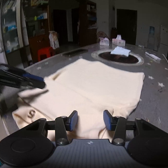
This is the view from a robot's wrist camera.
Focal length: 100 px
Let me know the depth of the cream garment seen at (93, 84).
26.5 cm
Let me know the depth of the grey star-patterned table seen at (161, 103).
18.6 cm
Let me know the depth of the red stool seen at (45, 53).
189.8 cm
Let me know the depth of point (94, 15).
345.6 cm
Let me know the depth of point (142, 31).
346.2 cm
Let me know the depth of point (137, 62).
44.3 cm
